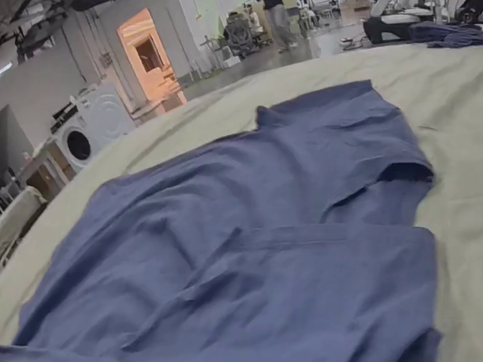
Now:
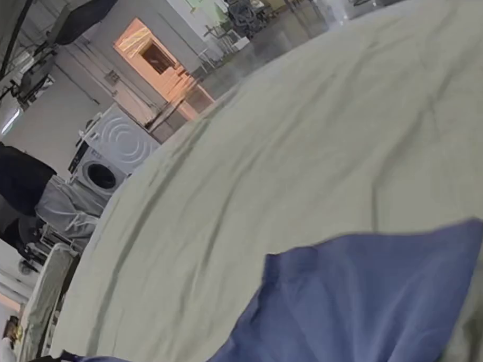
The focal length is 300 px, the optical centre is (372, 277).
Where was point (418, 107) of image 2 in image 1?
[374, 89]
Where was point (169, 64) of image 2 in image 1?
[158, 64]
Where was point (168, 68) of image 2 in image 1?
[155, 68]
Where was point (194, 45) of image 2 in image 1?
[189, 51]
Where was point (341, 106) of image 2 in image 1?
[329, 88]
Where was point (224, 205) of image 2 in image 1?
[241, 124]
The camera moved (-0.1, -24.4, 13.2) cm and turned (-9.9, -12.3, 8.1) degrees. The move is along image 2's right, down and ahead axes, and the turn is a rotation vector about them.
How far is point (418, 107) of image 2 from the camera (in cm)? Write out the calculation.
Match in image 1: (374, 89)
Lens distortion: too large to triangulate
Depth: about 26.5 cm
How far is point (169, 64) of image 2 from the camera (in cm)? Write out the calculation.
Match in image 1: (158, 64)
Lens distortion: too large to triangulate
Depth: about 461.4 cm
